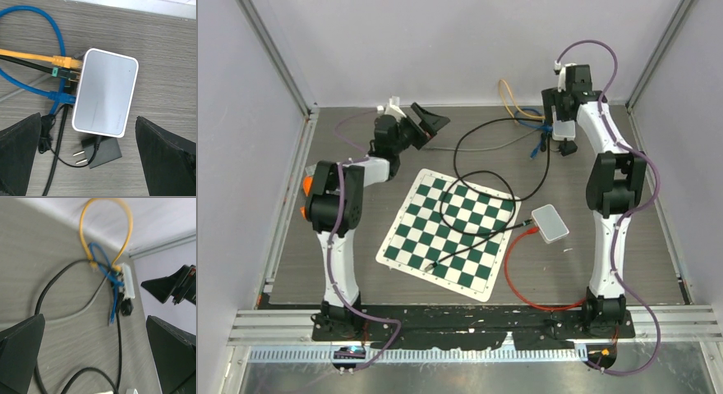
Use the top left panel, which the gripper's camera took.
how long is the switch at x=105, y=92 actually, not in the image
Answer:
4.1 inches
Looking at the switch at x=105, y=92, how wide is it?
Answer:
2.8 inches
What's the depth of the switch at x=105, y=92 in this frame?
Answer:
8.7 inches
